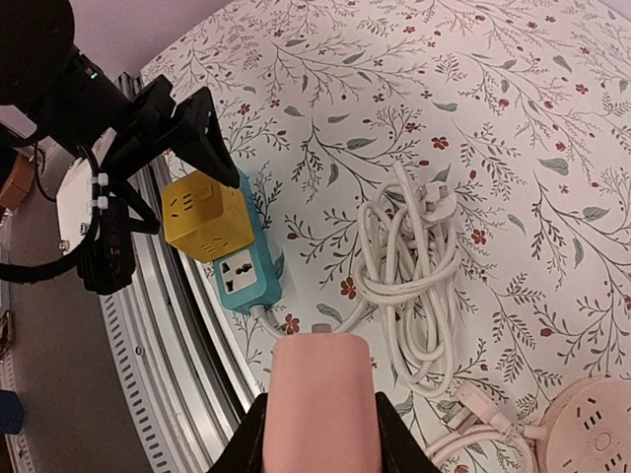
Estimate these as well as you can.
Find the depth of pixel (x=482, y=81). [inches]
The camera is 12.7in from pixel (x=482, y=81).

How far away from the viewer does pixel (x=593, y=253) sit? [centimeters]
That's 22.9cm.

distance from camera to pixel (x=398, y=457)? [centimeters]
It's roughly 6.1cm from the lens.

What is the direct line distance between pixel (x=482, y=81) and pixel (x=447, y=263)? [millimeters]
My estimate is 230mm.

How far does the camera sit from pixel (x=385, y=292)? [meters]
I'd estimate 0.235m.

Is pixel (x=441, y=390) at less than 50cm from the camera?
Yes

